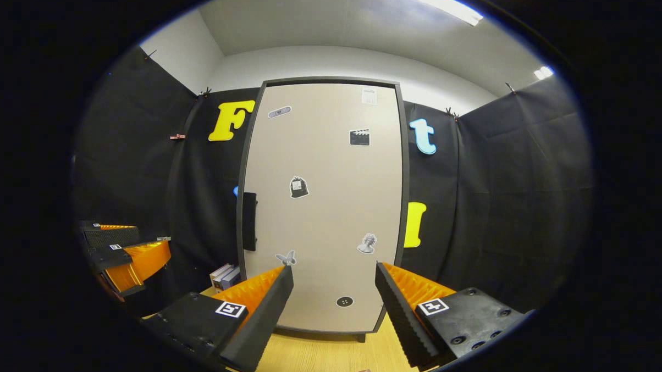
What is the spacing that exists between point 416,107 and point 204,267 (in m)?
1.791

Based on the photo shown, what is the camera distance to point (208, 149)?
80.3cm

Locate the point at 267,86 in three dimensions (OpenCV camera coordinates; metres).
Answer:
(-0.180, -0.320, 0.402)

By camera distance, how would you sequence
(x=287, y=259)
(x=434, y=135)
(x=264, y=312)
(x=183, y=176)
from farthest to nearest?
(x=434, y=135) > (x=183, y=176) > (x=287, y=259) > (x=264, y=312)

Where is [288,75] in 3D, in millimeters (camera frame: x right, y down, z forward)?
(-301, -902, 1003)

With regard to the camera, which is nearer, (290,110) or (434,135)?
(290,110)

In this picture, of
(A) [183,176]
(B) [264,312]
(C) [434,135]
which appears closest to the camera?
(B) [264,312]

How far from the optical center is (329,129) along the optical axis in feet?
1.234

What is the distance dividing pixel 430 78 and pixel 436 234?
4.783ft

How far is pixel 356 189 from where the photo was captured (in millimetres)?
362

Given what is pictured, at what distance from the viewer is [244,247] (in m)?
0.341

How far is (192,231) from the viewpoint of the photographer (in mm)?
736

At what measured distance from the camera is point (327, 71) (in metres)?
1.117

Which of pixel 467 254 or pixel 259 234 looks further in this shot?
pixel 467 254

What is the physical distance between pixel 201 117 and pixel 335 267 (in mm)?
1132

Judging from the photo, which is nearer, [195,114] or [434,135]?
[195,114]

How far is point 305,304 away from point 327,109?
538 millimetres

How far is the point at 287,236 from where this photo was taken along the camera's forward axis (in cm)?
35.4

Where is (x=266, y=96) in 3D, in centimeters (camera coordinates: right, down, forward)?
(-17.3, -27.1, 39.4)

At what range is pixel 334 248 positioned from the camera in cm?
35.2

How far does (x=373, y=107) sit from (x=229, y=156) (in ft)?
2.673

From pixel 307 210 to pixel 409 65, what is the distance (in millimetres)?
1673

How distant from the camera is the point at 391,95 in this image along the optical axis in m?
0.377
